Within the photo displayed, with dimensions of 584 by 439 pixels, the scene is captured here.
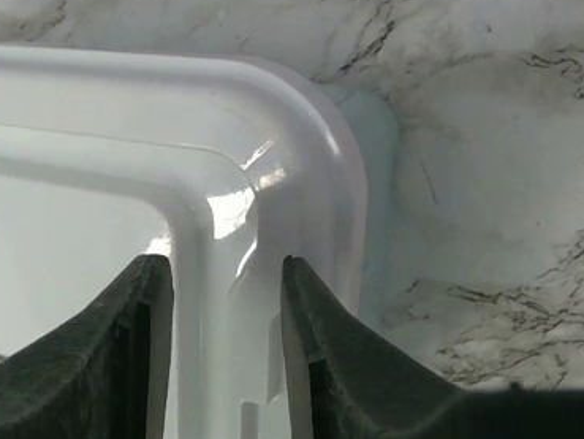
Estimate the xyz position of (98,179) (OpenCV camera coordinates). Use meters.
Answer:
(-0.049, -0.010, 0.170)

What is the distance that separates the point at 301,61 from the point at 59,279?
0.538ft

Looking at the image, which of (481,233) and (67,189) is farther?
(481,233)

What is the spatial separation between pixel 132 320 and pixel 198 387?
0.246 feet

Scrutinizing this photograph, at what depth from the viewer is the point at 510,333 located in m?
0.30

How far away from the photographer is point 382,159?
0.29 metres

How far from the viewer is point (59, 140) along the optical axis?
17.4cm

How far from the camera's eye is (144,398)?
0.11m

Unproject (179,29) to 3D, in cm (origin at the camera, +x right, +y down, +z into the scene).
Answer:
(-5.4, -9.1, 32.3)

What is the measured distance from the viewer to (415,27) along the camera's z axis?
28.2 cm

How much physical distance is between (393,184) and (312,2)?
87 mm

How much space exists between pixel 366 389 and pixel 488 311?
0.24 meters

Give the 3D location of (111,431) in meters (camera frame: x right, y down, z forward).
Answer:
(-0.022, 0.026, 0.085)

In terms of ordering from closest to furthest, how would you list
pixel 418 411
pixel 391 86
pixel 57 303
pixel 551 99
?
1. pixel 418 411
2. pixel 57 303
3. pixel 551 99
4. pixel 391 86

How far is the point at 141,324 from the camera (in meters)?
0.11

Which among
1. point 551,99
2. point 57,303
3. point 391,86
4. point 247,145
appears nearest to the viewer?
point 247,145

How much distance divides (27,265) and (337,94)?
0.16 metres

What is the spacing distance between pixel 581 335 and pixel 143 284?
8.97 inches

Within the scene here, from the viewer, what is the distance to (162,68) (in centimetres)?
16.2

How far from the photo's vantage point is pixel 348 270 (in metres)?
0.16

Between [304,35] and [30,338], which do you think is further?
[304,35]

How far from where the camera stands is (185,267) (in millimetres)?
164

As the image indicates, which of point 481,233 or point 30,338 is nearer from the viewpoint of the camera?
point 30,338
